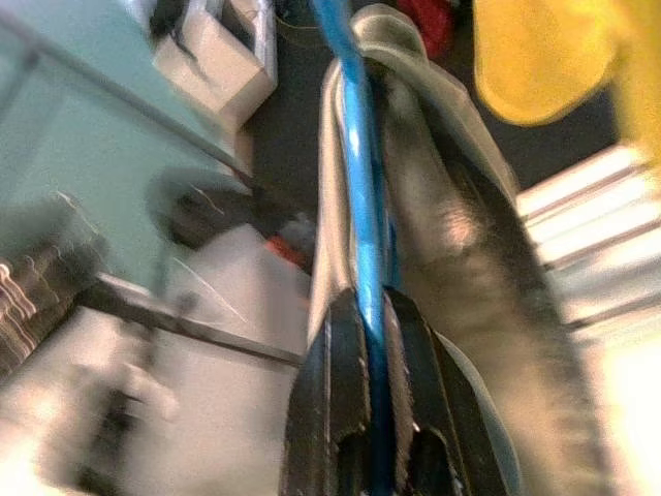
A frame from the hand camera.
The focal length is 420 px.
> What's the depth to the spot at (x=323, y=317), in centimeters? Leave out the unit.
9
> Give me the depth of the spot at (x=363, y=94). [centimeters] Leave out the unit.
11
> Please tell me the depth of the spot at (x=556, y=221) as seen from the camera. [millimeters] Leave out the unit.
852
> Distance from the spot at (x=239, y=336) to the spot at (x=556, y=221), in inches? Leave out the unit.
27
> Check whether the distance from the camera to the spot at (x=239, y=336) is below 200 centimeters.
Yes
